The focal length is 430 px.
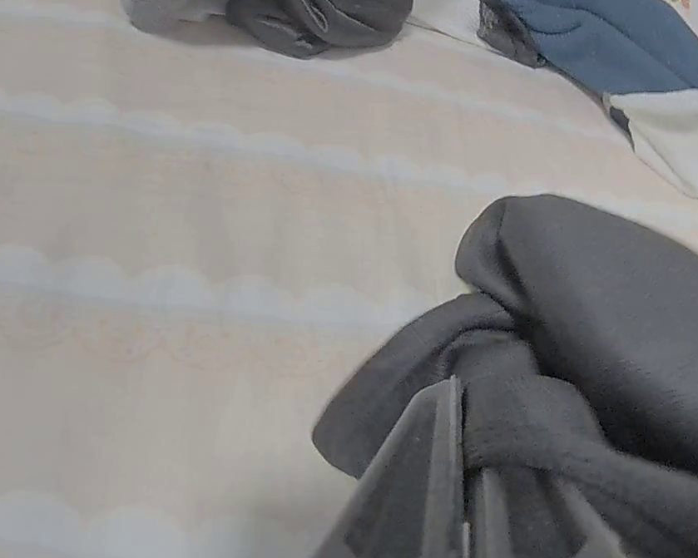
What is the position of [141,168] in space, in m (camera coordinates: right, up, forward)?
(-0.086, 0.041, 0.170)

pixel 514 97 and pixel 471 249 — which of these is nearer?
pixel 471 249

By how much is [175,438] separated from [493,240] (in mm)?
131

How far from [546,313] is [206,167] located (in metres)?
0.143

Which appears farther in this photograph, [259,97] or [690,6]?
[690,6]

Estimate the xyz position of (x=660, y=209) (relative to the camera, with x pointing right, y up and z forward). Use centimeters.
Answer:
(21.3, 4.0, 24.6)

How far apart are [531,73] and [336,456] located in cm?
32.0

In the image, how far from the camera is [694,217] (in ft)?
0.828

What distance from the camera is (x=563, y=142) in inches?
10.17

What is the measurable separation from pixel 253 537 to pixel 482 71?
1.007 feet

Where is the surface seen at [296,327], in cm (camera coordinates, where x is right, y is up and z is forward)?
(-1.8, -1.7, 15.4)

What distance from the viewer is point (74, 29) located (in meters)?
0.199

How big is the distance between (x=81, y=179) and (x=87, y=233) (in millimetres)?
26

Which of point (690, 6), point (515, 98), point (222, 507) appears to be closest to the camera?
point (222, 507)

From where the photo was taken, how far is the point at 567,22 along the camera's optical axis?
27.2 centimetres

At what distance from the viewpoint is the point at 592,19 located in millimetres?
258

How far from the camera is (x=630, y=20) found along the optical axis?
0.242 m

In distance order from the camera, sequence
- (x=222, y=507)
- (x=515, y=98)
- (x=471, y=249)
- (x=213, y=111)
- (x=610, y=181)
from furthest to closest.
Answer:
(x=515, y=98), (x=610, y=181), (x=213, y=111), (x=471, y=249), (x=222, y=507)

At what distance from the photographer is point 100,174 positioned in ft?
0.535

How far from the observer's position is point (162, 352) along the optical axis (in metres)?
0.140

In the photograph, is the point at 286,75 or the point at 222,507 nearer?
the point at 222,507

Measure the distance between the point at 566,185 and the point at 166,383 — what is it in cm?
22.7

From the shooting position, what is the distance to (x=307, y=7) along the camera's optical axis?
208 mm
